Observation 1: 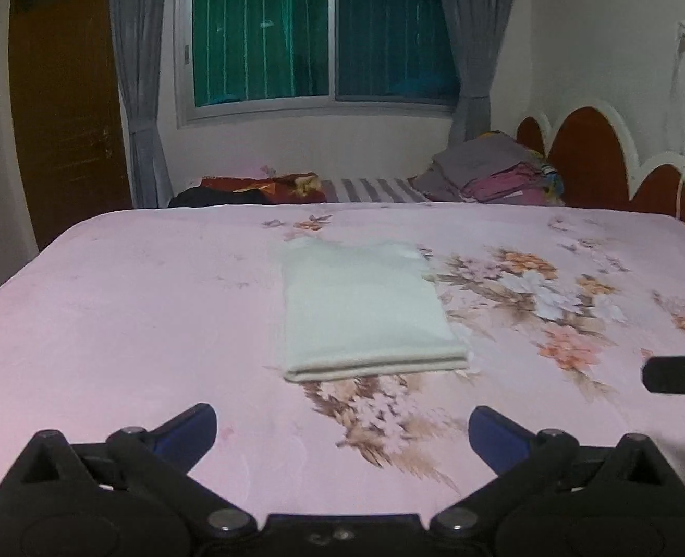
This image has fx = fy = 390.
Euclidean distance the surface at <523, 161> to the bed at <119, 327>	68.1 inches
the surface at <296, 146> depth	80.8 inches
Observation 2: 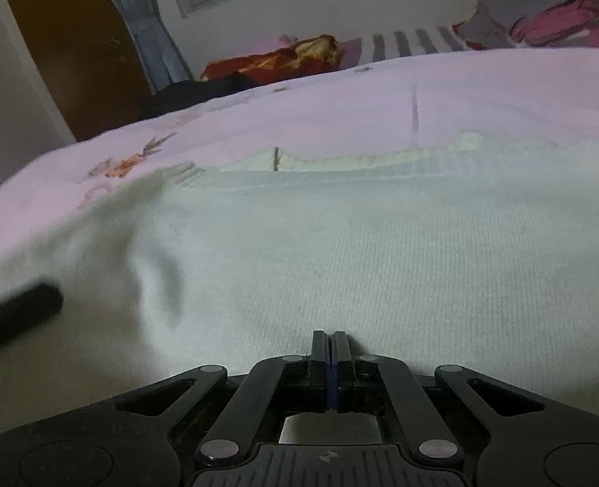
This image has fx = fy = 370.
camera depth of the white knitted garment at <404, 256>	6.7 inches
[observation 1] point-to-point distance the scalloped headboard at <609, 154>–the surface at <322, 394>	65.8 inches
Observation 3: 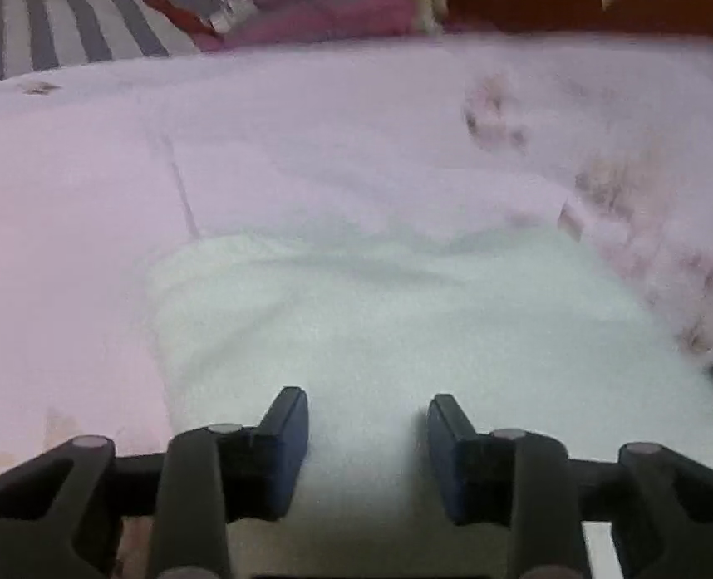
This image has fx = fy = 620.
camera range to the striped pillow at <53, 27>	41.1 inches
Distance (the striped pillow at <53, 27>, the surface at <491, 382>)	47.4 inches
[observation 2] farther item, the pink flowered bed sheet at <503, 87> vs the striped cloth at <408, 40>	the striped cloth
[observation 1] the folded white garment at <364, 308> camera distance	16.1 inches
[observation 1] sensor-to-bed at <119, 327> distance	15.8 inches
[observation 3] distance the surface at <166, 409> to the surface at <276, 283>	2.3 inches
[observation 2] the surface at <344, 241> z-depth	7.5 inches
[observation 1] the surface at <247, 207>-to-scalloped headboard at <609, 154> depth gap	21.2 inches
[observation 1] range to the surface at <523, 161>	62.8 inches
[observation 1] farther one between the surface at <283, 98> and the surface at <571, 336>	the surface at <283, 98>
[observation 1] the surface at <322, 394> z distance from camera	12.7 inches
